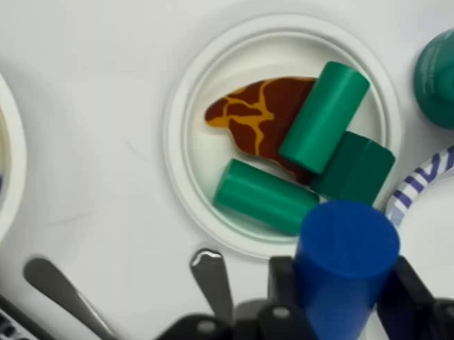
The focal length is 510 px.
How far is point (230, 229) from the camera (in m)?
0.325
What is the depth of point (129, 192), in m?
0.323
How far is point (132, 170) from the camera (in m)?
0.321
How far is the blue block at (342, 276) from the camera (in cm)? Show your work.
True span ≈ 2.7 cm
Edges: (295, 254), (378, 293)
Span in pixels = √((378 - 295)² + (293 - 254)²) = 92 px
Depth = focal length · true span / span in pixels = 510 · 2.7 / 92 = 15.0 cm
